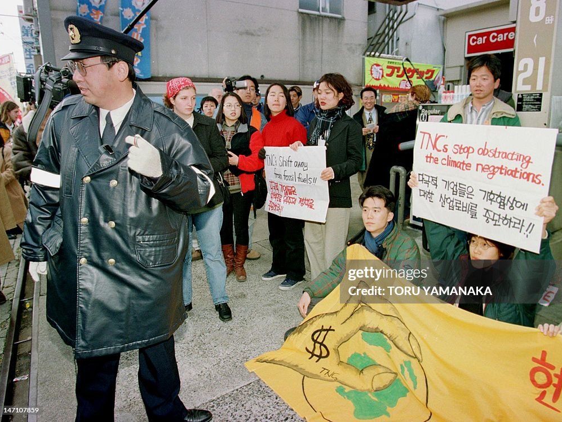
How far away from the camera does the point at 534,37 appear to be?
12.7ft

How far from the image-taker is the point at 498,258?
9.59 ft

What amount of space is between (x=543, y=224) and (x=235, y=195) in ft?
9.43

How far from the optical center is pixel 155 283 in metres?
2.12

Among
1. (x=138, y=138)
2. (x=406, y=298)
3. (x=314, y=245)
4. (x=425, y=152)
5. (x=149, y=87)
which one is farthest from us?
(x=149, y=87)

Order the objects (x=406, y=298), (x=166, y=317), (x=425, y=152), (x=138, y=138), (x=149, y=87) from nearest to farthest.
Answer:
1. (x=138, y=138)
2. (x=166, y=317)
3. (x=406, y=298)
4. (x=425, y=152)
5. (x=149, y=87)

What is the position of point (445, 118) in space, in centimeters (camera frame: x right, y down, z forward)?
(151, -85, 403)

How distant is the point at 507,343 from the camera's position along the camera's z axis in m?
2.20

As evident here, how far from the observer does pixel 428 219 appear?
334cm

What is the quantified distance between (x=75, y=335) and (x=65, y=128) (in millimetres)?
989

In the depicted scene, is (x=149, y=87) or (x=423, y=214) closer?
(x=423, y=214)

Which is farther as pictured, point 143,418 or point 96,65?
point 143,418

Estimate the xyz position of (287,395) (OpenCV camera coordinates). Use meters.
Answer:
(0.04, 1.10, 2.63)

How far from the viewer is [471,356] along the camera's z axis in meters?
2.30

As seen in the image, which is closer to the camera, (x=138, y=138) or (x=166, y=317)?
(x=138, y=138)

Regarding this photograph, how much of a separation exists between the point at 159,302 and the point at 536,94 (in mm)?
3772

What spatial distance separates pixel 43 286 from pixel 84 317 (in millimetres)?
3382

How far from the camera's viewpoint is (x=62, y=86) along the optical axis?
13.0 feet

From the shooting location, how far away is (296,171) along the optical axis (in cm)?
417

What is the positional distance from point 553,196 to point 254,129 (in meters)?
3.10

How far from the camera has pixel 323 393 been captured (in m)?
2.57

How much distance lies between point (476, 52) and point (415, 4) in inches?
123

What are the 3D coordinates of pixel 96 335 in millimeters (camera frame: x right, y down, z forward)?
(-854, 579, 2040)
